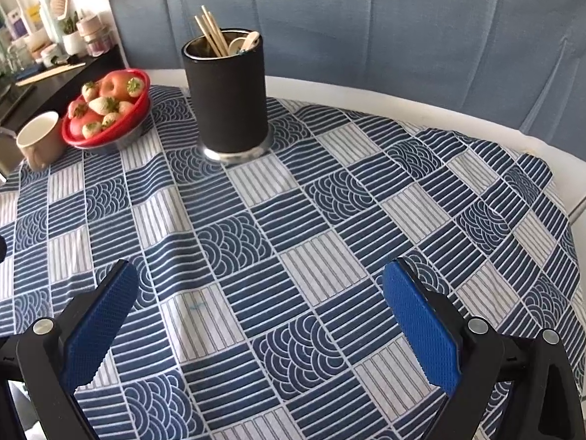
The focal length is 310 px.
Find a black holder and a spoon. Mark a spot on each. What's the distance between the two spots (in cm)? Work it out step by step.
Black holder: pixel (229, 97), depth ~ 37.3 cm
Spoon: pixel (250, 41), depth ~ 37.0 cm
Offset in the image plane ~ 8.0 cm
Depth offset = 37.3 - 37.0 = 0.3 cm
Total distance = sqrt(offset in the image plane**2 + depth offset**2) = sqrt(8.0**2 + 0.3**2) = 8.0 cm
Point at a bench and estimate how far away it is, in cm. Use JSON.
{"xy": [307, 268], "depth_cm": 32.2}
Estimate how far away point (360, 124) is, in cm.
47.7
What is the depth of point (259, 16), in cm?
50.1
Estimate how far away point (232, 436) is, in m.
0.204
